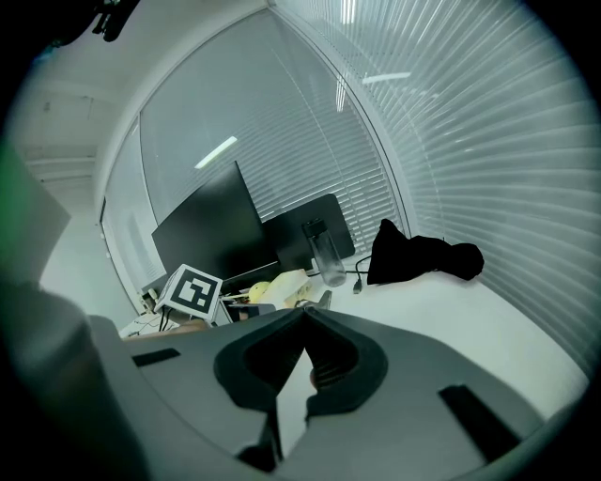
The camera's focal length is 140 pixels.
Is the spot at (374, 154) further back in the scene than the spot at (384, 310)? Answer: Yes
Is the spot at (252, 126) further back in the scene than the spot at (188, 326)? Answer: Yes
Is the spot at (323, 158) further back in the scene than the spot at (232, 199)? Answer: Yes
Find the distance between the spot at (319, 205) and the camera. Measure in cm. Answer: Roughly 46.9 centimetres
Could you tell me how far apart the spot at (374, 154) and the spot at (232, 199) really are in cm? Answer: Roughly 51.8 centimetres
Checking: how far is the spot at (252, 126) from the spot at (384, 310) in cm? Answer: Roughly 76.3 centimetres
